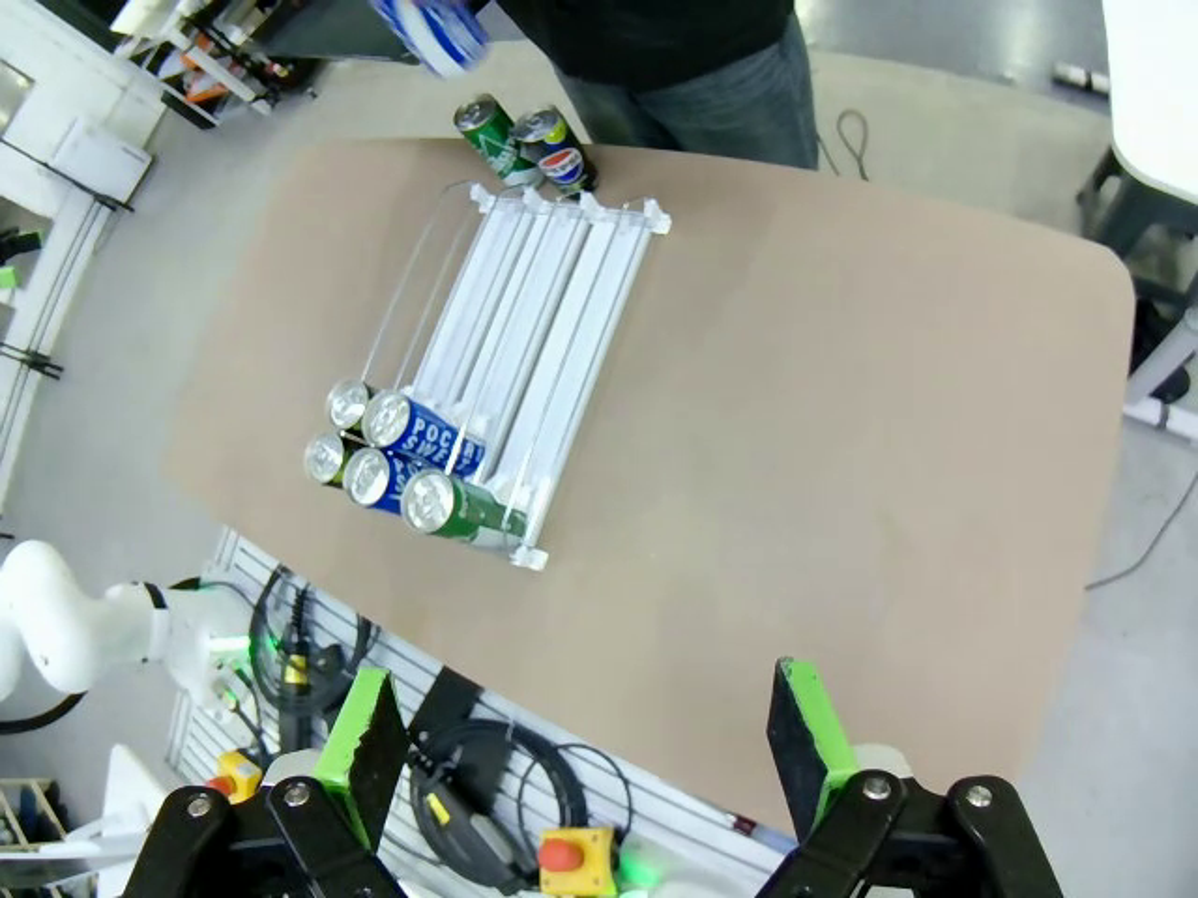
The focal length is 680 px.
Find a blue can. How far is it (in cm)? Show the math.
Location: (377, 477)
Edges: (370, 508), (387, 455)
Apparent size = √((387 − 370)² + (508 − 455)²) = 56 px
Real size ≈ 4.8 cm
Depth = focal length × real size ÷ apparent size = 680 × 4.8 ÷ 56 = 58.3 cm
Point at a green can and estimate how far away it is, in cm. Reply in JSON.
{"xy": [480, 120], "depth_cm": 64.0}
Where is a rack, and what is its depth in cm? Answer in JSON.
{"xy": [506, 369], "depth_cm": 70.0}
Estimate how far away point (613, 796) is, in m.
0.71
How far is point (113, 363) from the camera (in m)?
2.73
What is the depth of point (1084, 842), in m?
1.01
